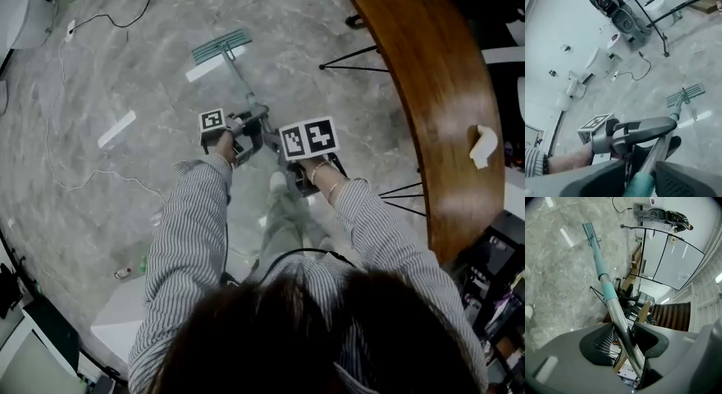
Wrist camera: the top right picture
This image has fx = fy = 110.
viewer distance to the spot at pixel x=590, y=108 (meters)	2.3
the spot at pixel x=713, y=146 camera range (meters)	0.5
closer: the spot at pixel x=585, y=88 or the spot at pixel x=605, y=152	spot at pixel x=605, y=152
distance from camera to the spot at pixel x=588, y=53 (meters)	2.9
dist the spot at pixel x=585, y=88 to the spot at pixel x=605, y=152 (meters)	3.4
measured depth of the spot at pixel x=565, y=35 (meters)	2.6
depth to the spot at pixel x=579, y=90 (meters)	3.1
